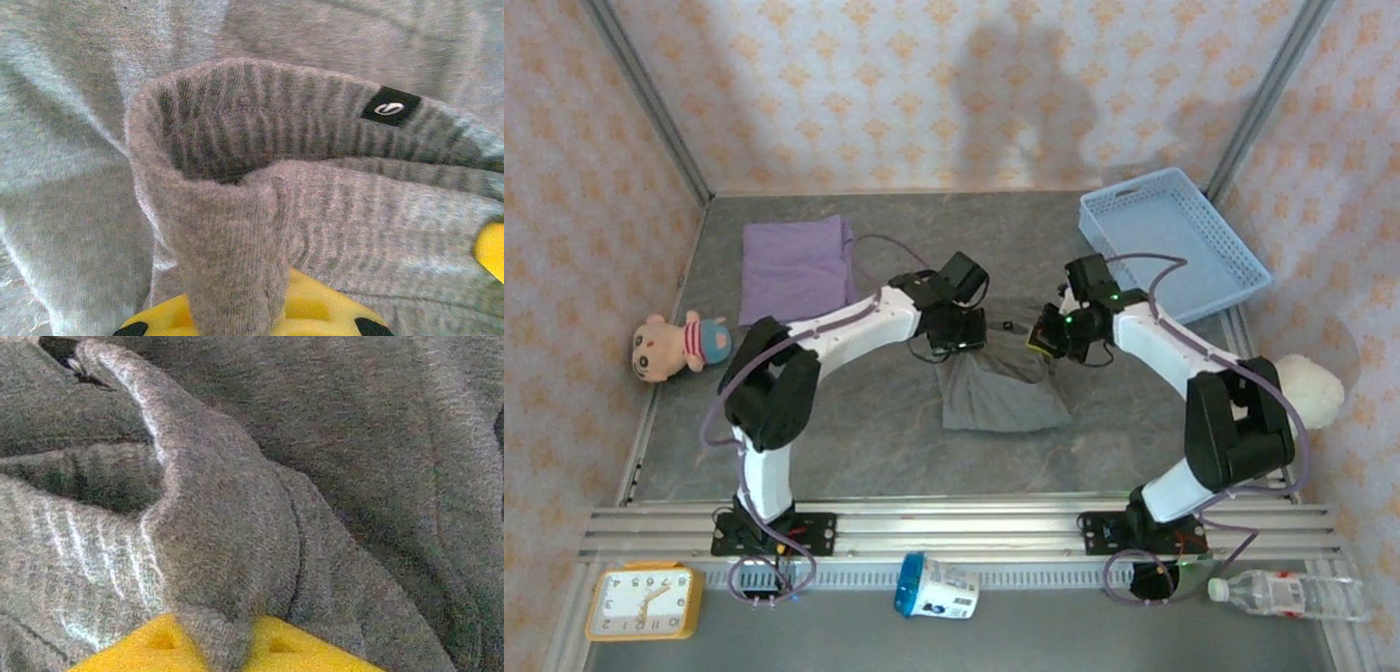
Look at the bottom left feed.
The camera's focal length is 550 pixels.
Q1. Tell me the distance from the viewpoint to the trousers seen at x=212, y=516.
A. 185 millimeters
B. 91 millimeters
C. 130 millimeters
A1. B

Q2. Follow the gripper's pointing line: does it get within 10 millimeters of the trousers seen at x=212, y=516?
A. Yes
B. No
A2. B

